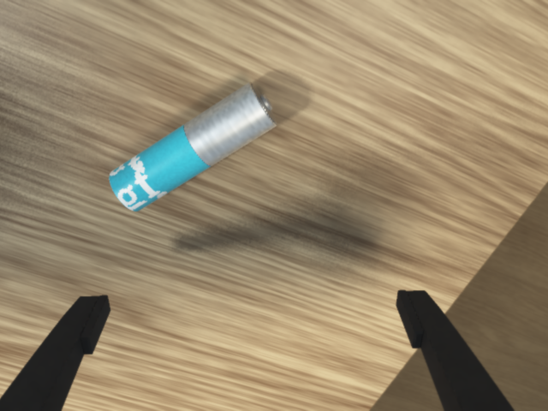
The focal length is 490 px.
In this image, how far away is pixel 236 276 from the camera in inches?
6.85

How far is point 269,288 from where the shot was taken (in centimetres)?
17.7

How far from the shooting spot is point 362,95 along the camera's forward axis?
14.6 cm

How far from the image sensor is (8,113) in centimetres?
14.2

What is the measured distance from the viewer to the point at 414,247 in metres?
0.173

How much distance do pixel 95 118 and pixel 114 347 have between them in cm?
9.0

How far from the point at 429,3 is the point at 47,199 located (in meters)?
0.128

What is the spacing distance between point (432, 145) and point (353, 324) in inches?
2.95

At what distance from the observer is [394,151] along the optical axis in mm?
155

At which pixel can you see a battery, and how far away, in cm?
(193, 147), 13.6 cm

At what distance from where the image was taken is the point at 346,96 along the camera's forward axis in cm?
14.6

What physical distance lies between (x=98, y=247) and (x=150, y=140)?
0.043 metres

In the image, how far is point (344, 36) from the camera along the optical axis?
0.451 feet

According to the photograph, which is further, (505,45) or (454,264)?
(454,264)

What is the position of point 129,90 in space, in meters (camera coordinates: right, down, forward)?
(-0.042, -0.033, 0.141)

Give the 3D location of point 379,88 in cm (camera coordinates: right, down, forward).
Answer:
(3.1, -3.5, 14.5)

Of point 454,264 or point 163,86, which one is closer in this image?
point 163,86
